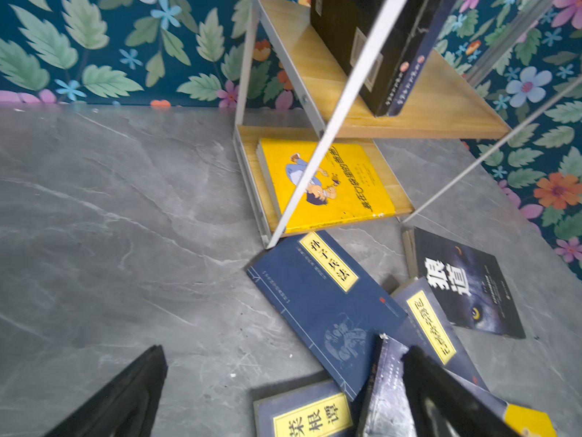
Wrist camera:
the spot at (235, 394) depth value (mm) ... 256
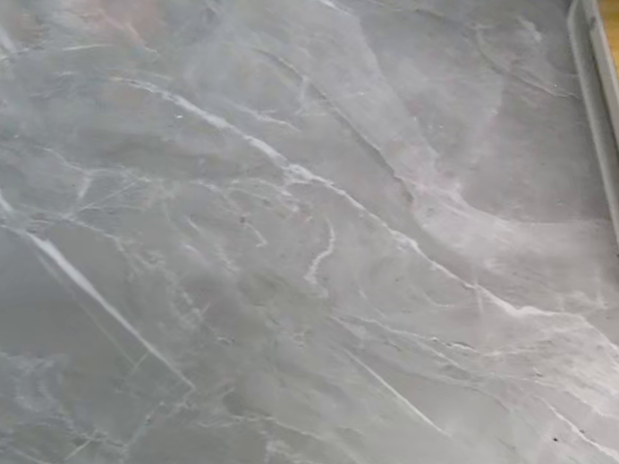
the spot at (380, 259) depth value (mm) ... 333
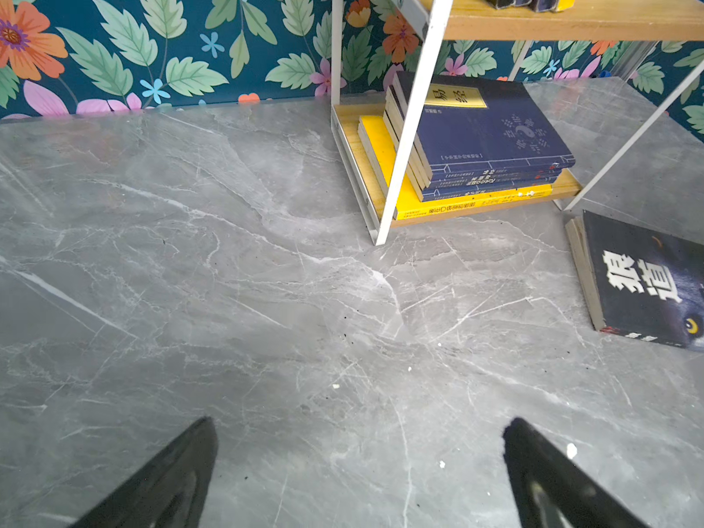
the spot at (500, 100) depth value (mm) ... 354
